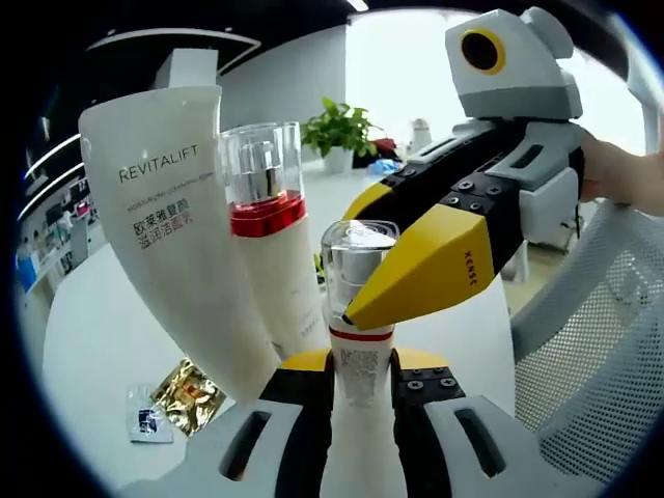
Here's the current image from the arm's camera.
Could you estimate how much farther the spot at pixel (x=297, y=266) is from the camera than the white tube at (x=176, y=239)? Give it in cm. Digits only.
5.1
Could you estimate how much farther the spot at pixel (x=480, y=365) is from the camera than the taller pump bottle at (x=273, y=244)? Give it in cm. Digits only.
5.3
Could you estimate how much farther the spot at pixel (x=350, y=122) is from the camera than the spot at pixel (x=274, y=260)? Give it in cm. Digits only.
76.7
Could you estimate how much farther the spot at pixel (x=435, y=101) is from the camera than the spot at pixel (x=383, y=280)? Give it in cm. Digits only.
167.1
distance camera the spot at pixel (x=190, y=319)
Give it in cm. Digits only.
6.1
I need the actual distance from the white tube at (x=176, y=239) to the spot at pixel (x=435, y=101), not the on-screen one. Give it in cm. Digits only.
246.5
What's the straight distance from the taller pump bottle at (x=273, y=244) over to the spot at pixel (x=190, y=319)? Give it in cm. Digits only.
4.7
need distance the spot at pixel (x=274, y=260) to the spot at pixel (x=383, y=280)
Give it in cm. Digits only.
5.4
